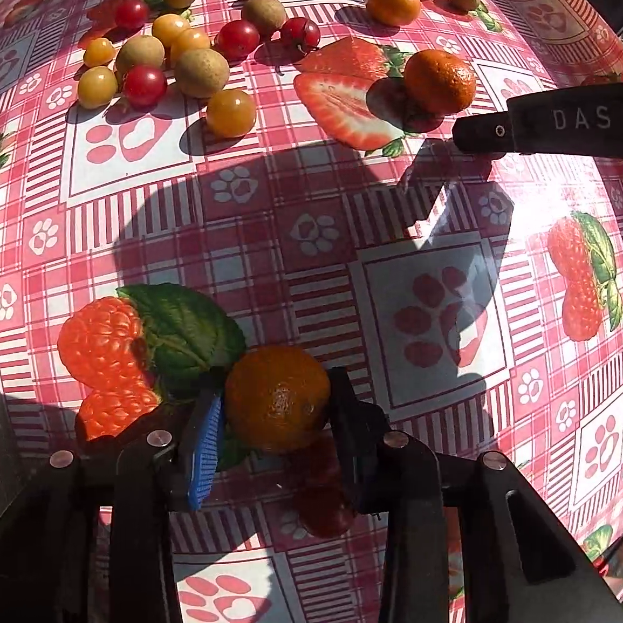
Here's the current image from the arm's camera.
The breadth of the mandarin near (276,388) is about 3.3 cm.
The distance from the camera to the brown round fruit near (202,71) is 12.5 cm.
